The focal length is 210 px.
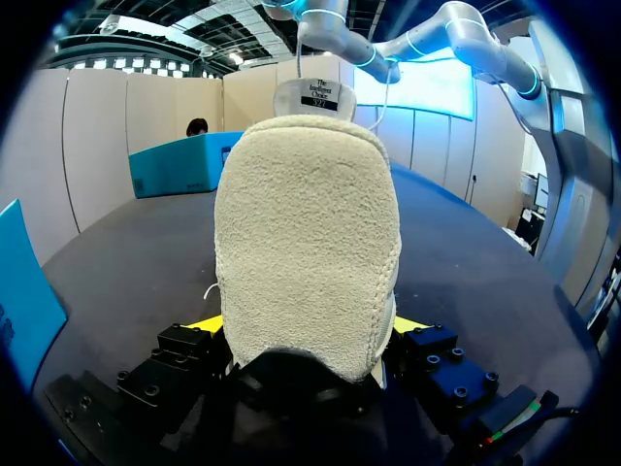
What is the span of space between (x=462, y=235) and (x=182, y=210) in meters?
0.493

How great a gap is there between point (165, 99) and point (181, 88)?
0.931ft

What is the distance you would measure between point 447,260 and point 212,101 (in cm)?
310.9

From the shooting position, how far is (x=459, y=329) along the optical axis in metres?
0.117

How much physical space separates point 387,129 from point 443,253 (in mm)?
2090

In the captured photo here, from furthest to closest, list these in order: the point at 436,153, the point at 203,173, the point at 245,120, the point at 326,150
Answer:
the point at 245,120
the point at 436,153
the point at 203,173
the point at 326,150

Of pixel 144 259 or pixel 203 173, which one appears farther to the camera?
pixel 203 173

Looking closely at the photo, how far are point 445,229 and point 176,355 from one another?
0.346 meters

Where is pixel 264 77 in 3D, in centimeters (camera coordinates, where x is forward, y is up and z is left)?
(196.1, 202.2, 55.9)

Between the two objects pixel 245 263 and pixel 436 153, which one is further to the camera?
pixel 436 153

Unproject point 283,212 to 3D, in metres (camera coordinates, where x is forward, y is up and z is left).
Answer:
(0.059, 0.007, 0.007)

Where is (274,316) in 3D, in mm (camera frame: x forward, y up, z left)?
(63, -26, 11)

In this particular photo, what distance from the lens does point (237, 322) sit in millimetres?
67

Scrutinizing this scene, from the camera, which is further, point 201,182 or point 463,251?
point 201,182

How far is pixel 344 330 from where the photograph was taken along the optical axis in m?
0.062

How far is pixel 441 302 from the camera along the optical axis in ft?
0.476

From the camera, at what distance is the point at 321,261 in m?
0.060

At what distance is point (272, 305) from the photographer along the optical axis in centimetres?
6.3

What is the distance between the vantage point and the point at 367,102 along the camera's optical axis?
58.18 inches

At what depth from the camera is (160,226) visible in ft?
0.914

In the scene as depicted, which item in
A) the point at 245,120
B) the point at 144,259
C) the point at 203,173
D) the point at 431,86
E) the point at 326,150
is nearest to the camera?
the point at 326,150

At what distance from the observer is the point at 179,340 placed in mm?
61

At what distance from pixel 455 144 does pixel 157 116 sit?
333.9cm
